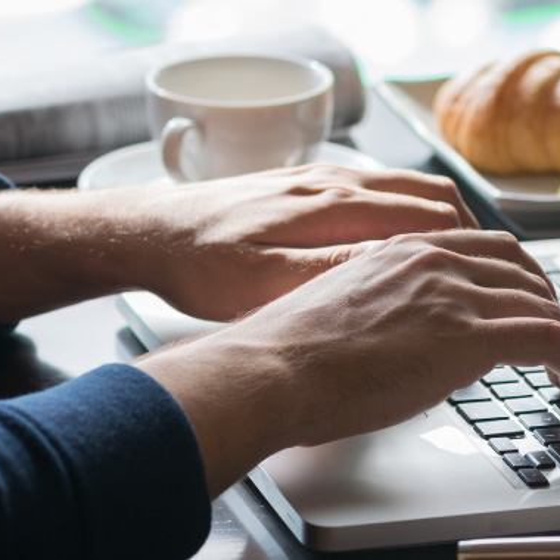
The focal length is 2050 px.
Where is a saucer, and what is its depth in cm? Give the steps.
Pixel: (154, 173)
Edges: (78, 173), (385, 165)
Size in the image = √((385 − 78)² + (173 − 165)²) = 307 px
True size ≈ 16.2 cm
Distance = focal length × true size ÷ size in the image = 2050 × 16.2 ÷ 307 = 108.2 cm
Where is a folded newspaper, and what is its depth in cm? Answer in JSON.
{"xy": [24, 117], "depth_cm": 112.5}
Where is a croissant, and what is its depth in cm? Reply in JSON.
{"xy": [535, 114], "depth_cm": 111.9}
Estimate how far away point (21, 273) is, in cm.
93.4
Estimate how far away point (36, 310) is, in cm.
94.4
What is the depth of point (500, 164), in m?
1.131
